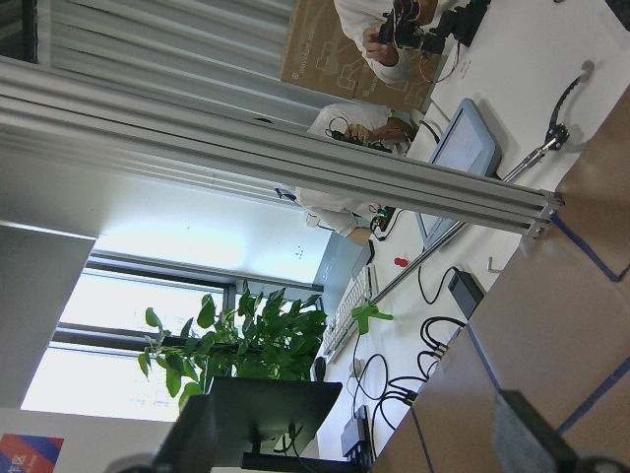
**Question:** Give the depth of the point at [362, 170] relative to the camera. Report lengths in cm. A rough figure will do. Number only.
**Answer:** 56

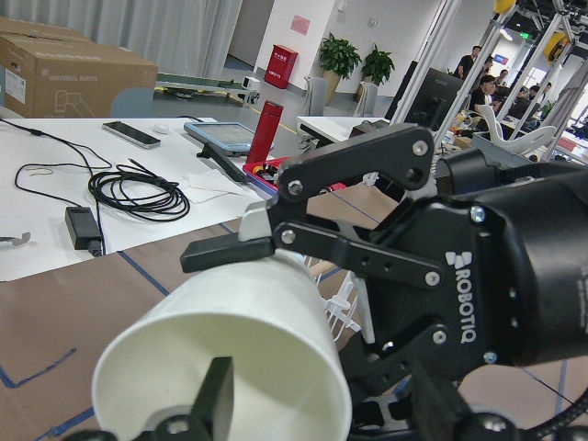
**Question:** Give the depth of the point at [390, 263] relative to the camera. Report lengths in cm. A rough figure will do. Number only.
**Answer:** 16

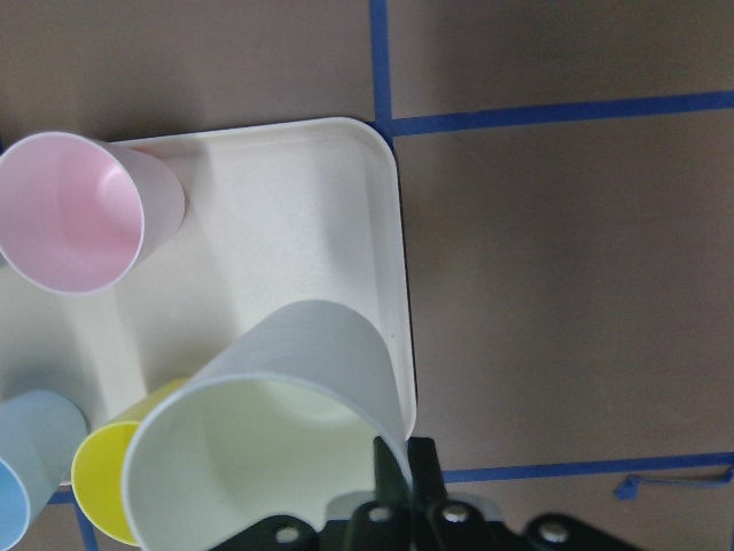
**Question:** Give the depth of the point at [454, 64] relative to the camera. Report lengths in cm. A rough figure will do. Number only.
**Answer:** 31

